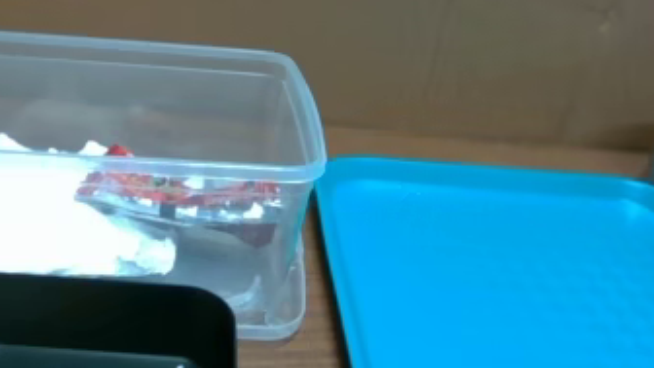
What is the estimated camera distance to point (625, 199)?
1.868 feet

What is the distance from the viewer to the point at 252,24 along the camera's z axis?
581 mm

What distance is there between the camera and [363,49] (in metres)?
0.606

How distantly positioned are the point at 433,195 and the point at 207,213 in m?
0.257

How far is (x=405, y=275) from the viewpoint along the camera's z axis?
42.6 centimetres

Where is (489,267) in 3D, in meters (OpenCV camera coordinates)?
(0.107, 0.057, 0.451)

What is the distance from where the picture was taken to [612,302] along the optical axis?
1.441 feet

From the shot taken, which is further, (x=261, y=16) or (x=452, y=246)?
(x=261, y=16)

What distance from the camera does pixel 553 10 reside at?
0.611m

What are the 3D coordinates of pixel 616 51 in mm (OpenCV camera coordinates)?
(261, -122, 639)

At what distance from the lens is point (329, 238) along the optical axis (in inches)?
17.06

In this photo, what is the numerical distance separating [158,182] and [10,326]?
0.109 metres

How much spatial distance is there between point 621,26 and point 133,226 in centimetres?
50.2

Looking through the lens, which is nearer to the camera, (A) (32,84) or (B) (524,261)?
(A) (32,84)

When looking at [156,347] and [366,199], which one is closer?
[156,347]

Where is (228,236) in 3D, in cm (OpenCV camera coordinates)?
(-5.2, 2.8, 32.9)

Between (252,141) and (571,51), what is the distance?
333 mm

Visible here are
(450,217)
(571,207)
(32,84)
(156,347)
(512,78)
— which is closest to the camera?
(156,347)

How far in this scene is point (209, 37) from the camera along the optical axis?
1.911 feet

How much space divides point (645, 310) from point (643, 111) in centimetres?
29.7

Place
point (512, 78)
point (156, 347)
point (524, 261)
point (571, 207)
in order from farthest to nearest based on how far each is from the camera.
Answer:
point (512, 78) > point (571, 207) > point (524, 261) > point (156, 347)

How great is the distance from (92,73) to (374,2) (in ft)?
0.885

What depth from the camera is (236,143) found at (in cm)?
47.4
